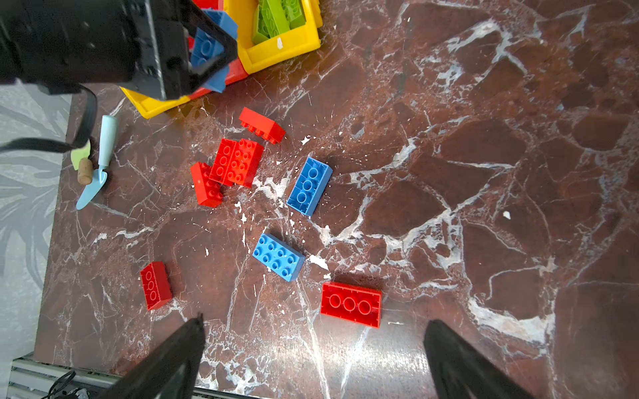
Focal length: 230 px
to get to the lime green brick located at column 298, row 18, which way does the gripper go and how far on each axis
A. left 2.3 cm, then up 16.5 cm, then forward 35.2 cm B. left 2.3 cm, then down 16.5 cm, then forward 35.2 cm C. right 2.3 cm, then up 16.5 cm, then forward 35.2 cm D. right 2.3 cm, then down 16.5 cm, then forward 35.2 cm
A.
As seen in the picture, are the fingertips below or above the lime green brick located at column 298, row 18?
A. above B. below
B.
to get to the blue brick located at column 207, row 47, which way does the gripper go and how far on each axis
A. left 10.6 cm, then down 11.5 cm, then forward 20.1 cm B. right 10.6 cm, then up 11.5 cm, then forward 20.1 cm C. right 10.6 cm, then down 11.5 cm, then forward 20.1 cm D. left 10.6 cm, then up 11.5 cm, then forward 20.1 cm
D.
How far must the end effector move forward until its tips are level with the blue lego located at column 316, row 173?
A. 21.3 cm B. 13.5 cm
A.
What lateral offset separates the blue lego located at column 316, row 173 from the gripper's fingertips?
right 0.4 cm
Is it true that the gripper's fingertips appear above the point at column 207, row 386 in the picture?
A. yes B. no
A.
